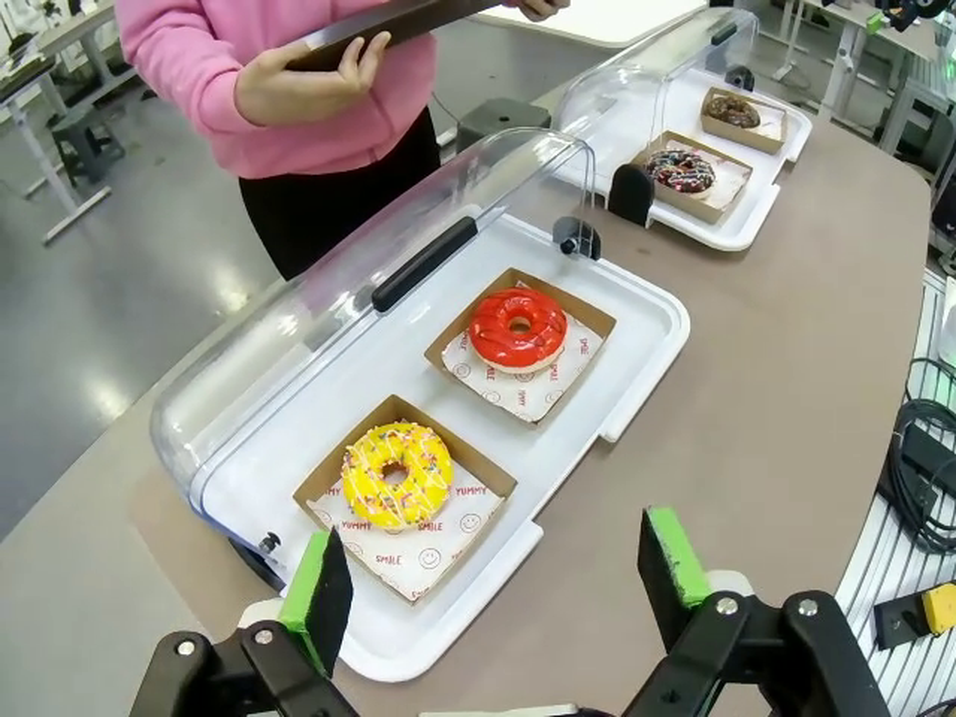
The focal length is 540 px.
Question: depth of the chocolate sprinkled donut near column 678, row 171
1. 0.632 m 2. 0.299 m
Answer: 1

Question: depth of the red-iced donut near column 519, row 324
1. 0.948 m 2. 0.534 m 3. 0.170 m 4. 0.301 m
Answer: 2

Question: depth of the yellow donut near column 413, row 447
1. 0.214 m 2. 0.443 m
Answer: 2

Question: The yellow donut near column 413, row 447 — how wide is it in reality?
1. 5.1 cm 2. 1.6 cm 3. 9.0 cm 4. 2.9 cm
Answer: 3

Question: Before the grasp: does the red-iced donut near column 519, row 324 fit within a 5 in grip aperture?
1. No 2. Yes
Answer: 2

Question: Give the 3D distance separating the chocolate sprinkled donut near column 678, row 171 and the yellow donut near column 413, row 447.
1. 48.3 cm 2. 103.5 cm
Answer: 1

